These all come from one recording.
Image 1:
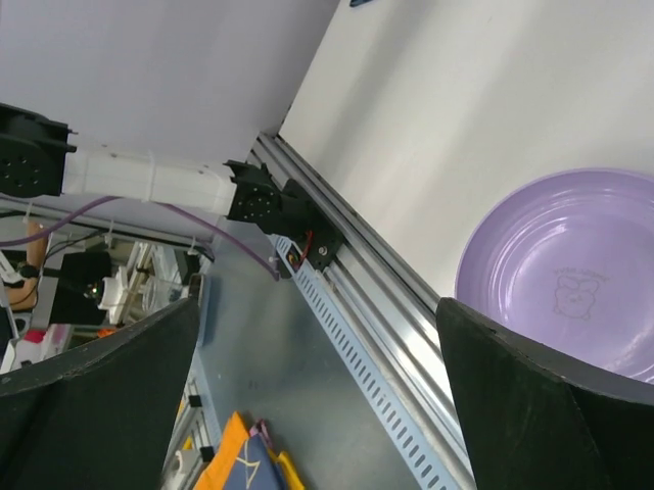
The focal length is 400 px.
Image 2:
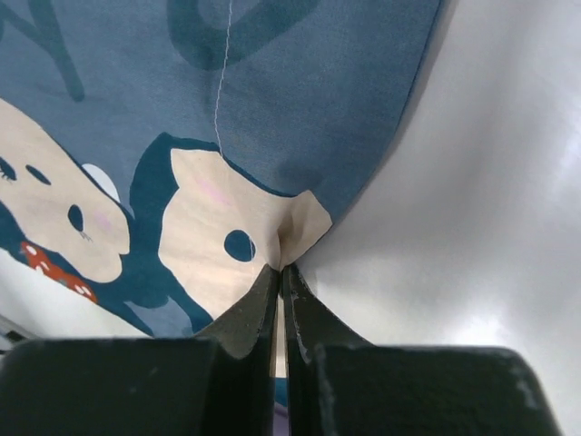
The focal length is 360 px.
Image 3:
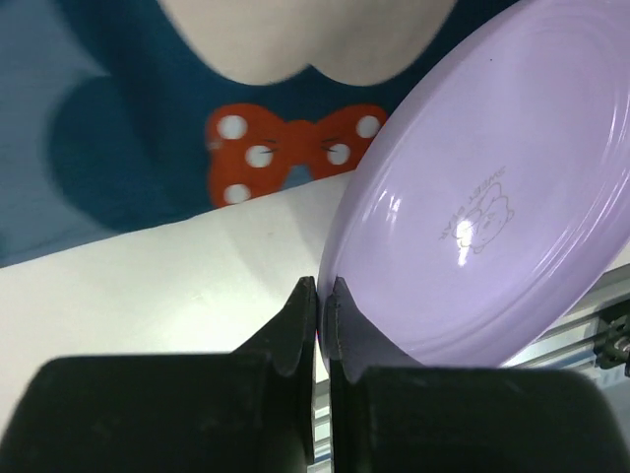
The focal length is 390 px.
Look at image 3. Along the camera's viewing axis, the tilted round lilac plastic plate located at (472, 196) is 0.166 m out.
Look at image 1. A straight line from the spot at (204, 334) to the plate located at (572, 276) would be 0.752 m long.
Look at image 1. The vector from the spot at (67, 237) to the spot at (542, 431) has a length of 0.883 m.
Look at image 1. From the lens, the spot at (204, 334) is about 0.888 m away.
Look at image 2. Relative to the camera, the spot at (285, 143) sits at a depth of 0.111 m.
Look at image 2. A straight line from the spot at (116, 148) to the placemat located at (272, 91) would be 0.086 m long.
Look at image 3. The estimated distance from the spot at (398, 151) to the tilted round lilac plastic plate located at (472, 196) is 0.066 m.
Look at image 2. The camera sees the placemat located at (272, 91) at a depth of 0.103 m.
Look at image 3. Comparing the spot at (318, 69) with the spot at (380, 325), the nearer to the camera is the spot at (318, 69).
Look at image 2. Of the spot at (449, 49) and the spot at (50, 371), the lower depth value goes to the spot at (50, 371).
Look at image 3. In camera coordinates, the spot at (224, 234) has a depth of 0.181 m.
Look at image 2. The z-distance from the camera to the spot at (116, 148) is 0.153 m.
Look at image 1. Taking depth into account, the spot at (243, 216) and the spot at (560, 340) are 0.402 m apart.
